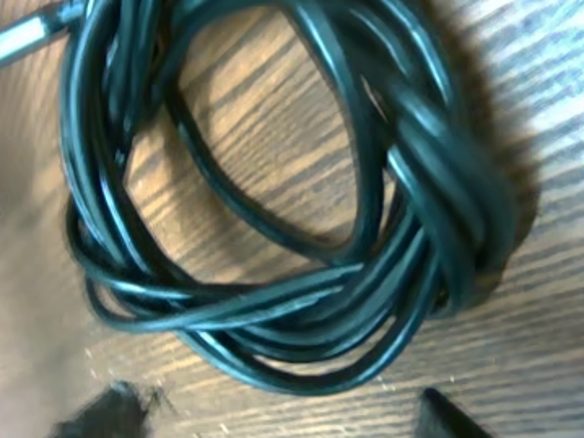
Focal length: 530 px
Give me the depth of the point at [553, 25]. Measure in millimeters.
89
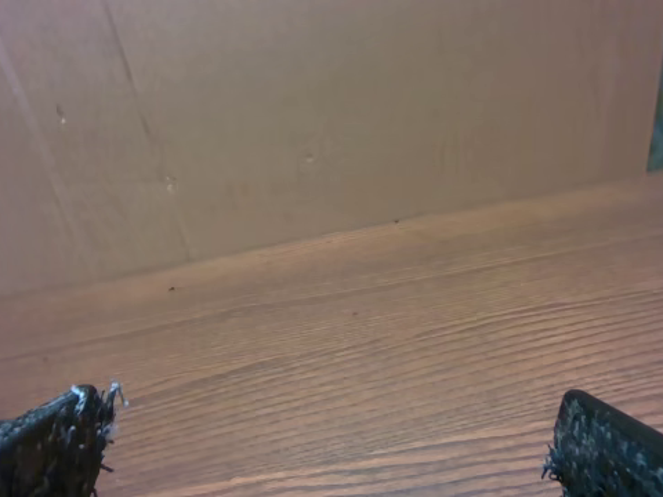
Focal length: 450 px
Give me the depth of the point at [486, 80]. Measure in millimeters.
568
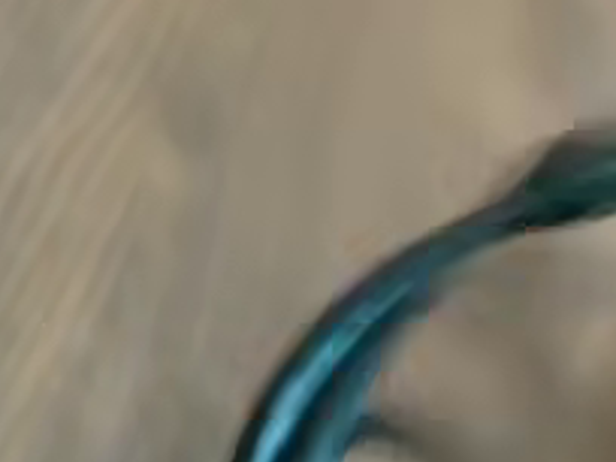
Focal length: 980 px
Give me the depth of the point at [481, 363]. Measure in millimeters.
471
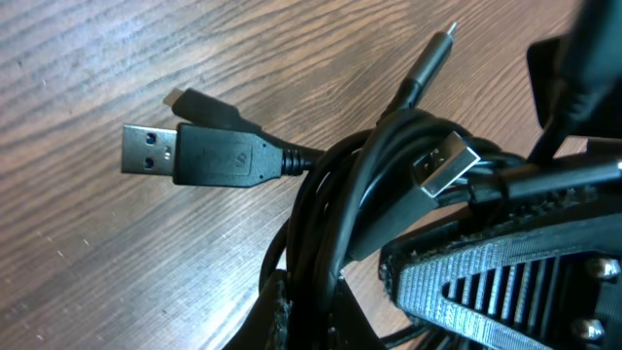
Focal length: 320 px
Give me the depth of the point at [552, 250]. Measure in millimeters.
97
